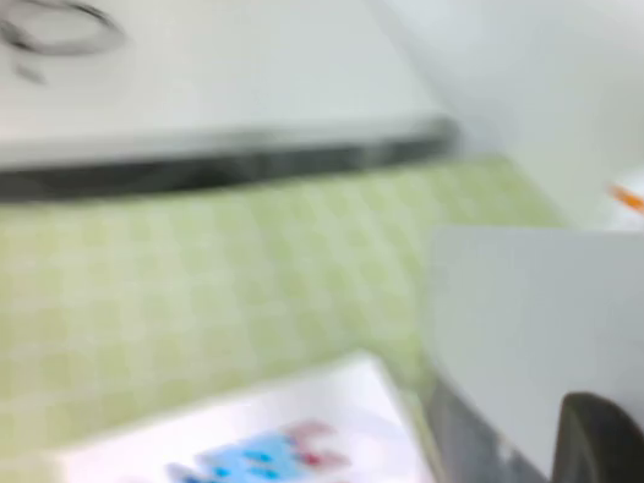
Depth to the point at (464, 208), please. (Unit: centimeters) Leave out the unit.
75.2

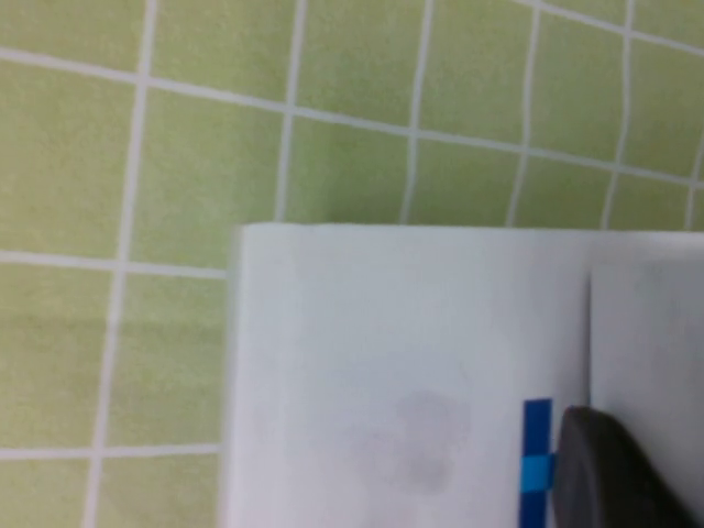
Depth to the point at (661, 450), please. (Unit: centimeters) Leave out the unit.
9.8

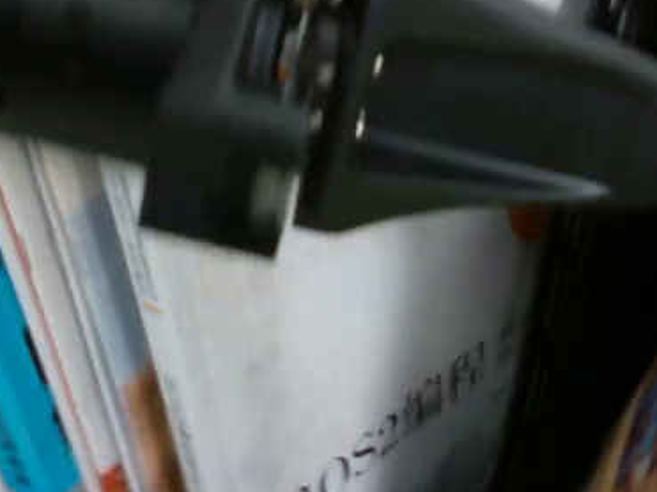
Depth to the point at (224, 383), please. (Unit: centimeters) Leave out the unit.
28.5

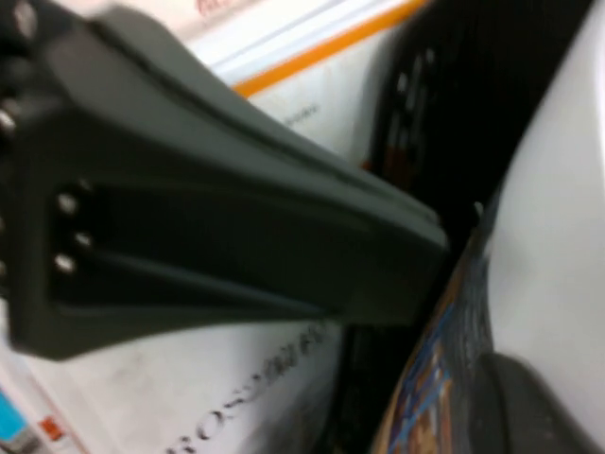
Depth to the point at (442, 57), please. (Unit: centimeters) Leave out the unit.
25.7

